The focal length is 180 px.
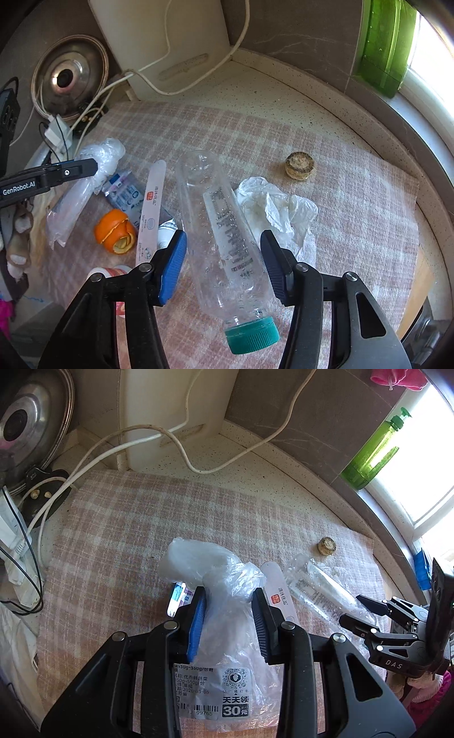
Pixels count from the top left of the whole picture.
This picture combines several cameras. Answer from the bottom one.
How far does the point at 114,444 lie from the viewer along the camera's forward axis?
0.672ft

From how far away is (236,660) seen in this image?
0.088 metres

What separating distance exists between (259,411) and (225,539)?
32.7 cm

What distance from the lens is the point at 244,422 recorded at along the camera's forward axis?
1.154 feet

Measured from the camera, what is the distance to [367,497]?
1.157 feet

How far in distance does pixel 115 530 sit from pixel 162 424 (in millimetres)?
193

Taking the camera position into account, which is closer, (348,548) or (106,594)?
(106,594)

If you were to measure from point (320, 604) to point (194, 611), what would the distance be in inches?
8.94

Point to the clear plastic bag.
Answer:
(227, 596)

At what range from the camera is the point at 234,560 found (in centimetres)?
12.7

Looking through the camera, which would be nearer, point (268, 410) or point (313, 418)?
point (313, 418)

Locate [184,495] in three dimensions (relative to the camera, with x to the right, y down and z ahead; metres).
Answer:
(-0.066, -0.083, 0.257)

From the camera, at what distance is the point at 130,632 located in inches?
6.12

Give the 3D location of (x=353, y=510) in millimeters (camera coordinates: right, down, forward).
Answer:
(319, -98, 353)

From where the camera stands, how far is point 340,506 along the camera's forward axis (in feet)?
1.199

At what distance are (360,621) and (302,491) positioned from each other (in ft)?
1.078

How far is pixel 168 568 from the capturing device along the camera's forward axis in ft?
0.443

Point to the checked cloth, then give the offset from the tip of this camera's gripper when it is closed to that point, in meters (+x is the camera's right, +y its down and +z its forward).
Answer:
(128, 528), offset (-0.133, -0.063, 0.076)
